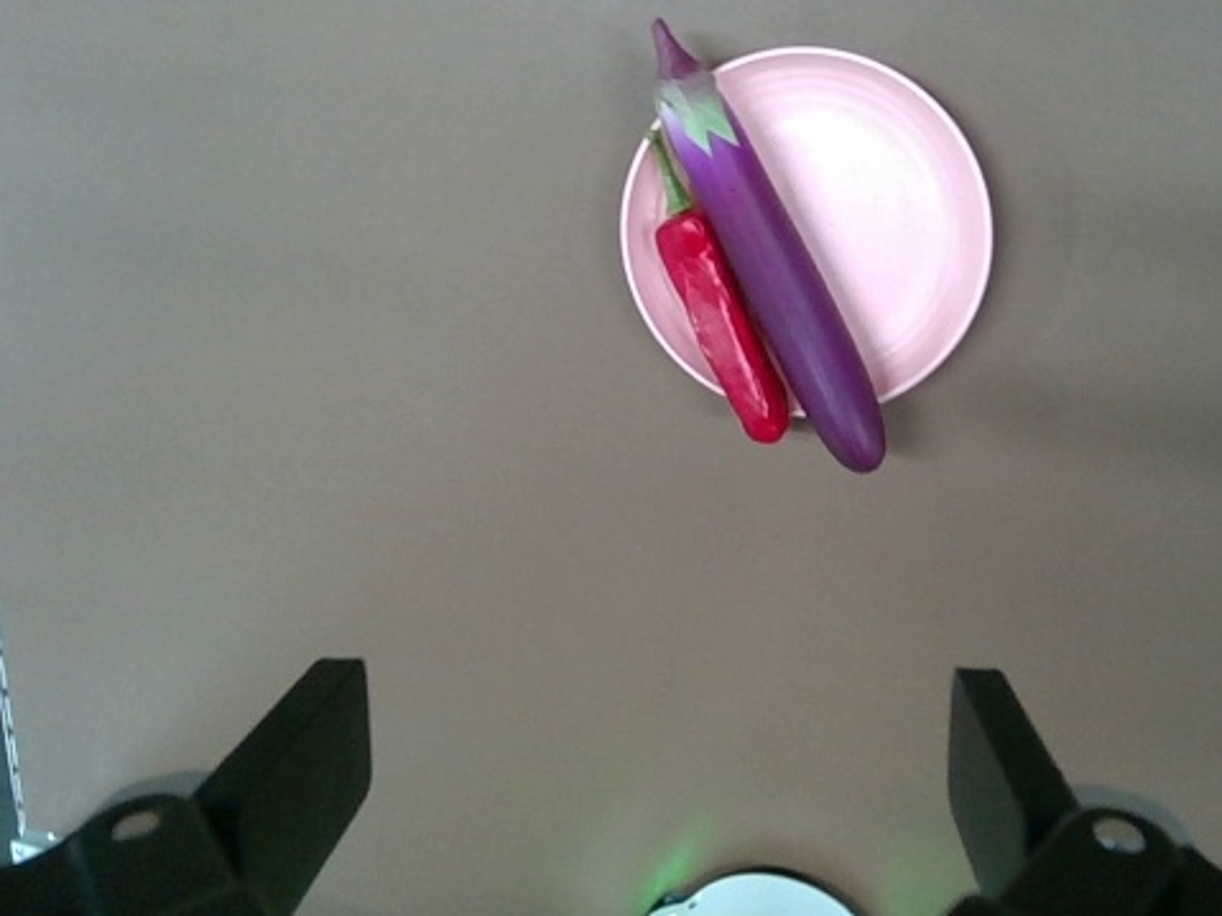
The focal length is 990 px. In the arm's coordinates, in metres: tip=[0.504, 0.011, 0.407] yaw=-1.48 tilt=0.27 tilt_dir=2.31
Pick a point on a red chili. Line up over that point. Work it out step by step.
Red chili: at (700, 271)
Going straight down, the gripper lands at: (858, 287)
Error right in the image: about -0.080 m
Error up in the image: about 0.013 m
Image right, in the arm's axes = (cos(yaw), sin(yaw)) = (cos(-1.48), sin(-1.48)) = (0.091, -0.996)
Image up, in the arm's axes = (-sin(yaw), cos(yaw)) = (0.996, 0.091)
Move = error right * image right + error up * image up = -0.080 * (0.091, -0.996) + 0.013 * (0.996, 0.091) = (0.006, 0.081) m
Target = tip + move = (0.504, 0.011) + (0.006, 0.081) = (0.510, 0.092) m
Length of the move = sqrt(0.006^2 + 0.081^2) = 0.081 m
Lined up already (within 0.02 m)? 0.081 >= 0.02, so no
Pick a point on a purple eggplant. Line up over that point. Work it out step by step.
Purple eggplant: at (797, 315)
Going straight down, the gripper lands at: (858, 287)
Error right in the image: about -0.027 m
Error up in the image: about -0.006 m
Image right, in the arm's axes = (cos(yaw), sin(yaw)) = (cos(-1.48), sin(-1.48)) = (0.091, -0.996)
Image up, in the arm's axes = (-sin(yaw), cos(yaw)) = (0.996, 0.091)
Move = error right * image right + error up * image up = -0.027 * (0.091, -0.996) + (-0.006) * (0.996, 0.091) = (-0.008, 0.026) m
Target = tip + move = (0.504, 0.011) + (-0.008, 0.026) = (0.496, 0.037) m
Length of the move = sqrt((-0.008)^2 + 0.026^2) = 0.027 m
Lined up already (within 0.02 m)? 0.027 >= 0.02, so no
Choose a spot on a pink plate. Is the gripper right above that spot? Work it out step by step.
Pink plate: at (876, 174)
Going straight down, the gripper lands at: (858, 287)
Error right in the image: about 0.010 m
Error up in the image: about 0.061 m
Image right, in the arm's axes = (cos(yaw), sin(yaw)) = (cos(-1.48), sin(-1.48)) = (0.091, -0.996)
Image up, in the arm's axes = (-sin(yaw), cos(yaw)) = (0.996, 0.091)
Move = error right * image right + error up * image up = 0.010 * (0.091, -0.996) + 0.061 * (0.996, 0.091) = (0.062, -0.004) m
Target = tip + move = (0.504, 0.011) + (0.062, -0.004) = (0.566, 0.007) m
Length of the move = sqrt(0.062^2 + (-0.004)^2) = 0.062 m
Lined up (within 0.02 m)? 0.062 >= 0.02, so no
